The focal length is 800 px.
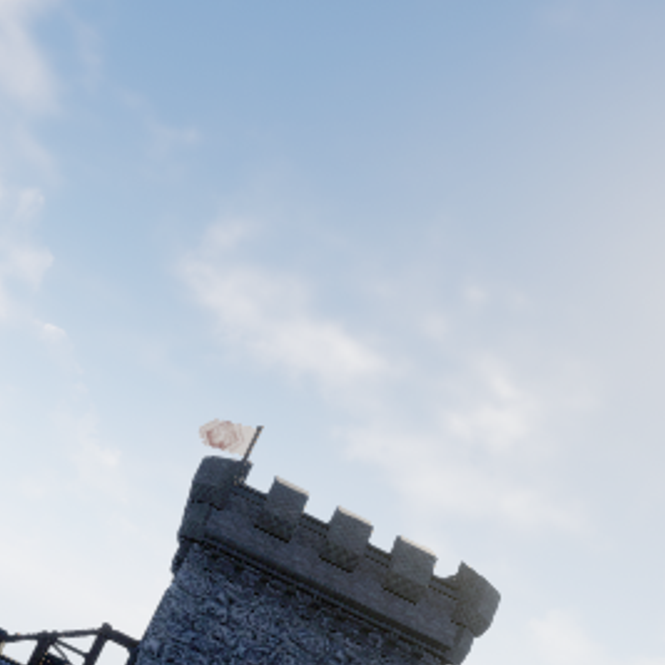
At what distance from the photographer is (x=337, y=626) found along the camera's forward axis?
28.0 meters

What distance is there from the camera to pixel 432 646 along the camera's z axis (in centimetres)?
2829

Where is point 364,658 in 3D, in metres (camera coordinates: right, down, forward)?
(1.06, 11.84, 27.86)

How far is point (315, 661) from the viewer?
2739 centimetres

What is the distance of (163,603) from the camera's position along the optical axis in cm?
2983

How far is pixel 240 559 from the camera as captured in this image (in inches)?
1098

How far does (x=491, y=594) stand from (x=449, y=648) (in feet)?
8.38

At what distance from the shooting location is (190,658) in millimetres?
26346

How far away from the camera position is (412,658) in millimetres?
28178

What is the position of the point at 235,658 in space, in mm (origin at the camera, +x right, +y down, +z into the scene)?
(-3453, 11683, 26735)

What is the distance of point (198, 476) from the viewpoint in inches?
1139

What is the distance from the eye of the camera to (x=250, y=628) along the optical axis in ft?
89.6

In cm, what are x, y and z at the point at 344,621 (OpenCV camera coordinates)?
(35, 1064, 2825)
